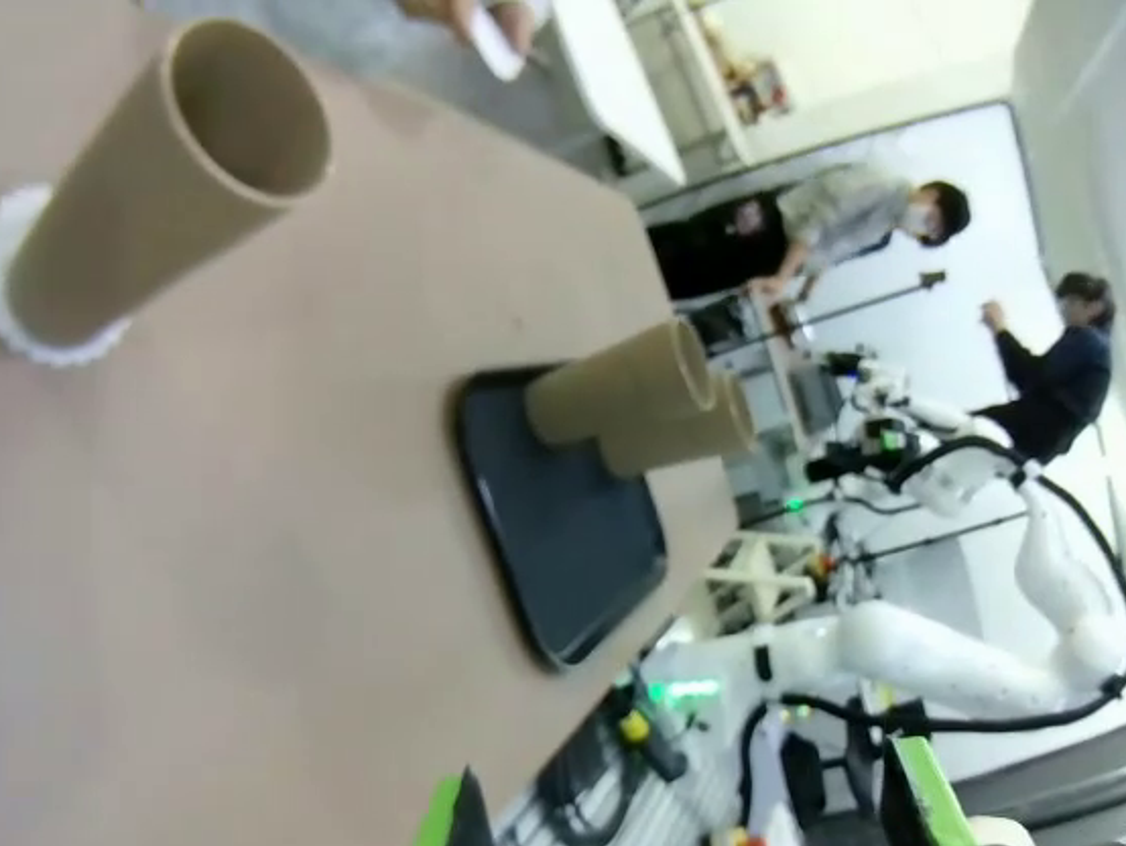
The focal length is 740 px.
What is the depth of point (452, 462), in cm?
55.5
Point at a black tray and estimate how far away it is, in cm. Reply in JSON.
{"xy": [576, 537], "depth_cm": 70.2}
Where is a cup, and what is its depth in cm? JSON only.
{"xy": [653, 377], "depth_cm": 61.8}
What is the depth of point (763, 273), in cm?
240.5
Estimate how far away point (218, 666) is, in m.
0.322
